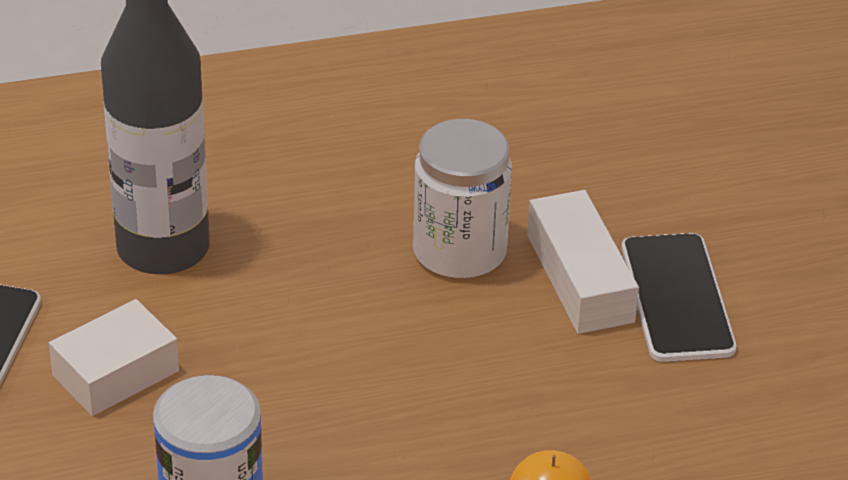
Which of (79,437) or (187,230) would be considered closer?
(79,437)

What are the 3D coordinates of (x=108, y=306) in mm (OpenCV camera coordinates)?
(-249, 53, 1867)

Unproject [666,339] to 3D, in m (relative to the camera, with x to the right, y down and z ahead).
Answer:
(0.189, 0.078, 1.841)

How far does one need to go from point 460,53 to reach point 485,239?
0.998 ft

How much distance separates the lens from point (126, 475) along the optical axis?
173.2 cm

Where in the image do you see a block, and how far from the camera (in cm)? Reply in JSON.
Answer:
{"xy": [582, 261], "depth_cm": 186.1}

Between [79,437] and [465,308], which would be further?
[465,308]

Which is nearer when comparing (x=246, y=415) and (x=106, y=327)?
(x=246, y=415)

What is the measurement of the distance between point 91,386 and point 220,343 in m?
0.124

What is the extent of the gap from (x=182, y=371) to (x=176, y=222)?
0.125 m

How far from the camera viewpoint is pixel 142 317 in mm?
1808

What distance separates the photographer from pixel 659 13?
2178 mm

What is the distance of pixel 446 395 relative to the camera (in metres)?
1.801

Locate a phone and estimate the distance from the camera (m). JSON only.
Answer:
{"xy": [678, 297], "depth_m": 1.878}

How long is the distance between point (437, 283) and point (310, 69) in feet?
0.985

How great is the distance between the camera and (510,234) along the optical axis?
6.372 ft

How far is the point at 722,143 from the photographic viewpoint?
6.685 ft

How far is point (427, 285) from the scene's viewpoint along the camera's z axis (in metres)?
1.894

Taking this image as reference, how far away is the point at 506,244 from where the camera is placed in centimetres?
190.7
